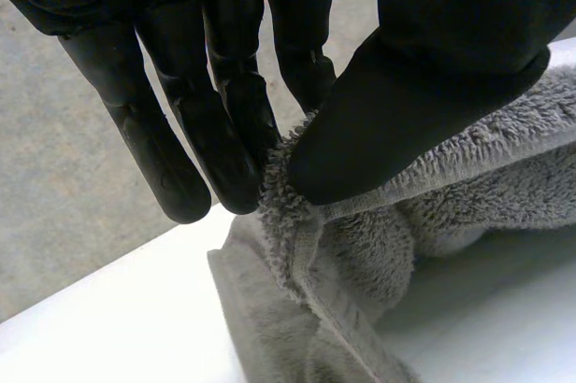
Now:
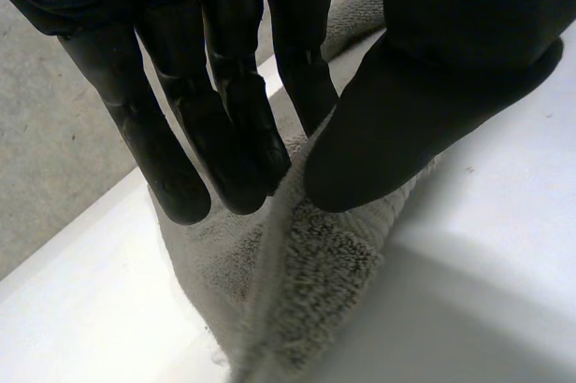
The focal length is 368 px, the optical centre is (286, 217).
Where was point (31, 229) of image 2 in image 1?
[74, 261]
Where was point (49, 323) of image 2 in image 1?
out of view
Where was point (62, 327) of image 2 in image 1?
out of view
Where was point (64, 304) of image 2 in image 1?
[108, 364]
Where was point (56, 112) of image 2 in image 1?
[128, 158]
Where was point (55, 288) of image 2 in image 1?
[97, 339]
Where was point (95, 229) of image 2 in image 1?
[142, 281]
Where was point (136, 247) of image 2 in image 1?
[193, 320]
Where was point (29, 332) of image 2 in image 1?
out of view
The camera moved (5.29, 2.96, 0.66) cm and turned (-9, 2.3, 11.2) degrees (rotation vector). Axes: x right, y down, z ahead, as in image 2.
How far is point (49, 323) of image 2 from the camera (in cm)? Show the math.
In image 1: out of view, so can't triangulate
Depth: about 31.2 cm
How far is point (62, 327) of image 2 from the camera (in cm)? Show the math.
In image 1: out of view, so can't triangulate
Depth: about 28.9 cm
